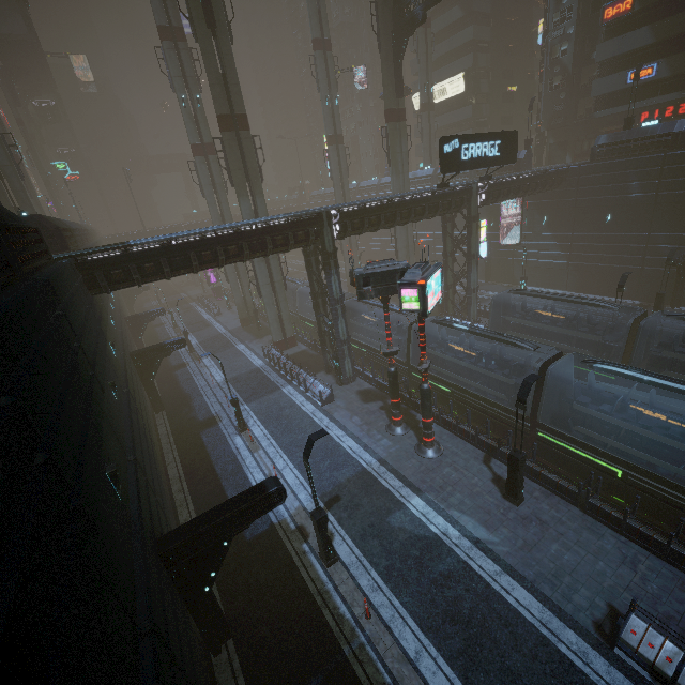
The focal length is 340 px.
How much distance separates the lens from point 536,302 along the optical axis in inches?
1351

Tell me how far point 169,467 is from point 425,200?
23415 millimetres

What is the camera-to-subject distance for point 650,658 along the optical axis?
9109 mm

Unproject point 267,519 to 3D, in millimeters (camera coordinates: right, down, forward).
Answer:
(-3382, 7940, 15352)

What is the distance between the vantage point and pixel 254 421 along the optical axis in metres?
22.6

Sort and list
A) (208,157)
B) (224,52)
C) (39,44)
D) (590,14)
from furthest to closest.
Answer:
(39,44) → (590,14) → (208,157) → (224,52)

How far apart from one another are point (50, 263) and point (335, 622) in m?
15.9

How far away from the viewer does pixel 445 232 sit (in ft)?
98.2

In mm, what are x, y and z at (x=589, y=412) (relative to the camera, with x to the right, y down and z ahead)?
(9876, 2806, 13711)

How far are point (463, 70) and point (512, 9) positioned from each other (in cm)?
1141

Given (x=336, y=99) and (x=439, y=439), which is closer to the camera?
(x=439, y=439)

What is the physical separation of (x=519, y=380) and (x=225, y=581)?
15.4 metres

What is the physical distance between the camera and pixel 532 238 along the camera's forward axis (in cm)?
3697

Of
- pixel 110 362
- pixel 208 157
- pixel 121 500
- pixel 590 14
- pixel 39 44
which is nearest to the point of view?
pixel 121 500

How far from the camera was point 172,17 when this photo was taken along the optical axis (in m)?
29.8

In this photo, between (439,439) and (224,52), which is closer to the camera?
(439,439)

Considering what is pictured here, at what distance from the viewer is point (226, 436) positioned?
21.5 metres

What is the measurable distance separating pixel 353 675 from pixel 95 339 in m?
14.1

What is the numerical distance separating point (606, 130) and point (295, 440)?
4772 centimetres

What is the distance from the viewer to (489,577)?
38.8ft

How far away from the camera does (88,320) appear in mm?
12508

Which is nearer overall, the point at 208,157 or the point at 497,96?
the point at 208,157

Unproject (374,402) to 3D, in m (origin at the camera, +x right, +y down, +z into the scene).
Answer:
(2.07, 3.97, 22.47)
